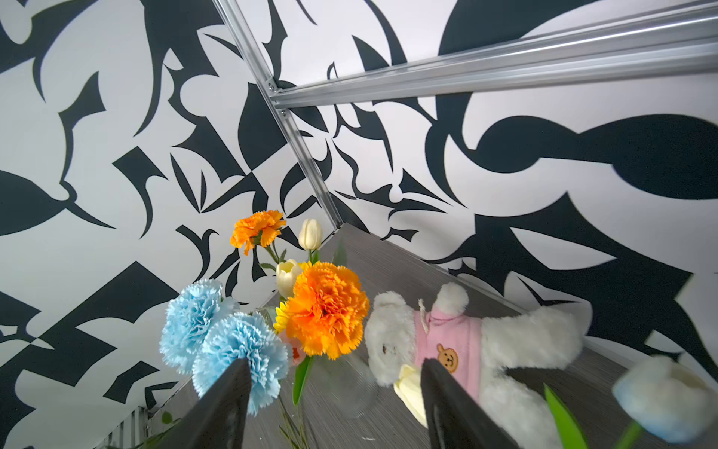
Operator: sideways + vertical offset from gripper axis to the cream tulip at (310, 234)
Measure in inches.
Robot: left 2.1 inches and down 3.3 inches
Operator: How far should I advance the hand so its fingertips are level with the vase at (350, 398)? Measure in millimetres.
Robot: 193 millimetres
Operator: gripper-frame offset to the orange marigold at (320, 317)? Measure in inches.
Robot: left 0.9 inches, down 2.6 inches and forward 3.6 inches
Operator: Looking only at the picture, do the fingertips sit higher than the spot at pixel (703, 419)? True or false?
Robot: true
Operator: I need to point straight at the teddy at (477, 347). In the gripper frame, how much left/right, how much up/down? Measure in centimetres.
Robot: right 18.9 centimetres and down 22.1 centimetres
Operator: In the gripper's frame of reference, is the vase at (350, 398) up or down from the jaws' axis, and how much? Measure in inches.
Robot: down 13.3 inches
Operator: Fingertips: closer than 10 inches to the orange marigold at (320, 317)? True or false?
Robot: true
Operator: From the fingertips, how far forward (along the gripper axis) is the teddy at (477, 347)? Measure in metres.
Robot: 0.192 metres
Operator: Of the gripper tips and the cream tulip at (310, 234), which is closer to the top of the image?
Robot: the cream tulip at (310, 234)
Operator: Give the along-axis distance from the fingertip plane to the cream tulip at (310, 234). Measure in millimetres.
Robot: 255 millimetres
